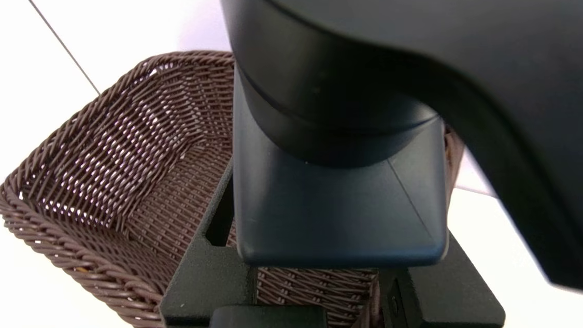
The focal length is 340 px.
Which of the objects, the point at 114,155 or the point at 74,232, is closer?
the point at 74,232

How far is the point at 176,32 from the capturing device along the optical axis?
0.313 m

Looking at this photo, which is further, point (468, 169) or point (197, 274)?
point (468, 169)

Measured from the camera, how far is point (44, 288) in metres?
0.296

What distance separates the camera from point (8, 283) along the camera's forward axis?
0.310 meters

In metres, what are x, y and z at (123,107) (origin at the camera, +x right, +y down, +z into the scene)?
(-0.157, -0.053, 0.308)

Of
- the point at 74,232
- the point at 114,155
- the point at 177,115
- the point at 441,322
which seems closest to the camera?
the point at 441,322

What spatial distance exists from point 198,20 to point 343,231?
0.257m

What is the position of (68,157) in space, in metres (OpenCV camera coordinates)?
(-0.188, -0.006, 0.276)

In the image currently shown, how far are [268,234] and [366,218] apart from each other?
28 mm

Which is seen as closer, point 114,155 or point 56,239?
point 56,239

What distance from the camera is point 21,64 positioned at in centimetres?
42.7

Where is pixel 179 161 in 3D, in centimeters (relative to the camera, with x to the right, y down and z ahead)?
(-12.0, -0.2, 35.6)

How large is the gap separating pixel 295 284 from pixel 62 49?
0.464 m

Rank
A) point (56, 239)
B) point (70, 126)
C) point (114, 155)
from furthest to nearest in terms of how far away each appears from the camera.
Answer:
point (114, 155) → point (70, 126) → point (56, 239)

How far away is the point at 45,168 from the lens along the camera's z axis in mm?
262

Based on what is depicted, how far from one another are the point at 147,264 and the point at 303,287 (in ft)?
0.365

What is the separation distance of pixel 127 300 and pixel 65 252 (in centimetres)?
6.1

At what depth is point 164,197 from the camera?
0.326 m

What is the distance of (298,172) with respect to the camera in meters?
0.096

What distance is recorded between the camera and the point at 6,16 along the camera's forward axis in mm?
401

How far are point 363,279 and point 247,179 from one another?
16.2 centimetres

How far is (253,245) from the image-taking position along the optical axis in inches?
3.73
